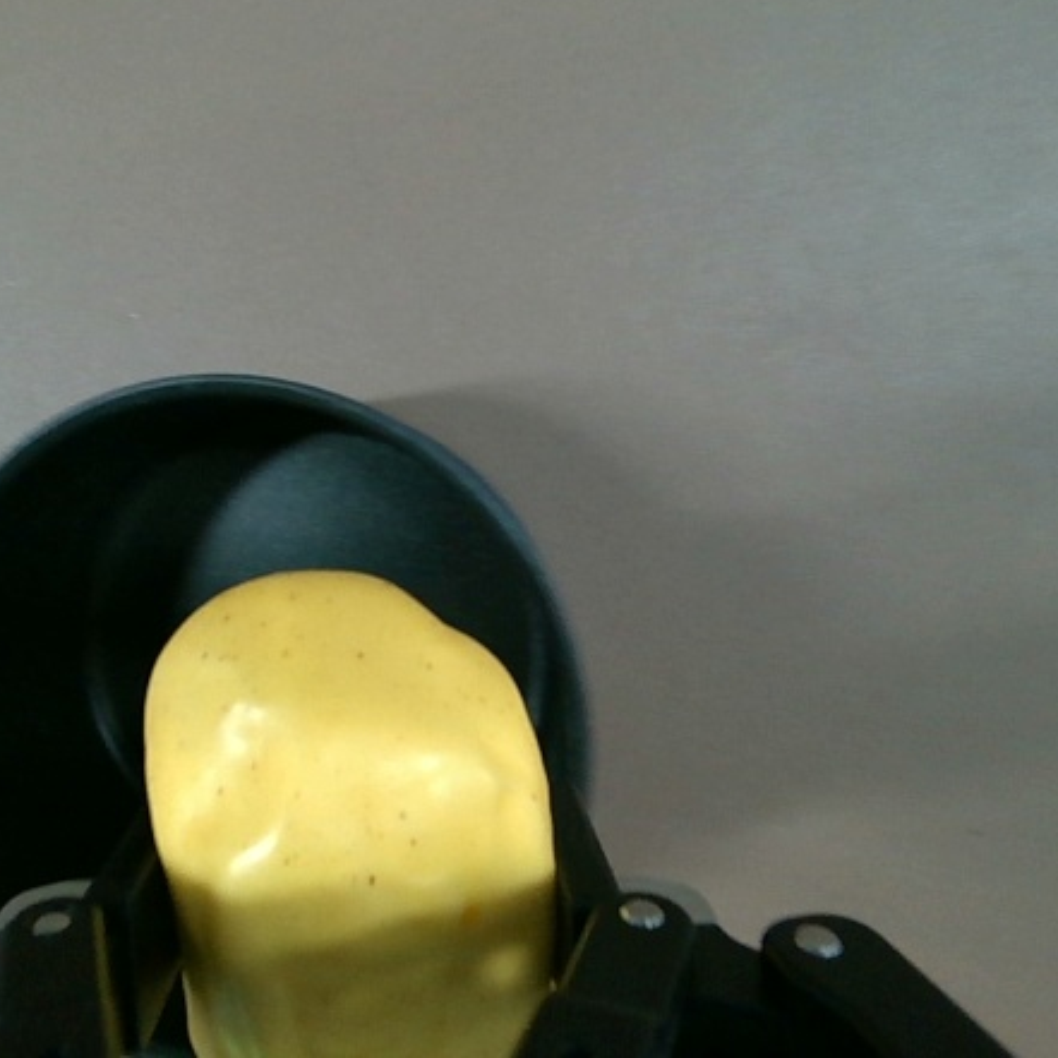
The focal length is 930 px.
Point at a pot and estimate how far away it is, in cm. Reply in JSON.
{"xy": [13, 699], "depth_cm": 26.6}
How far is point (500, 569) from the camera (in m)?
0.287
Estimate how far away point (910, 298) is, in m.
0.271
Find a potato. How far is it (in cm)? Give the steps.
Pixel: (351, 792)
Opposite edges: (149, 814), (550, 814)
Size in pixels = 550 - 149 = 401 px
Physical size ≈ 5.5 cm
Depth = focal length * physical size / size in pixels = 930 * 5.5 / 401 = 12.8 cm
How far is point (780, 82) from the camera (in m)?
0.271
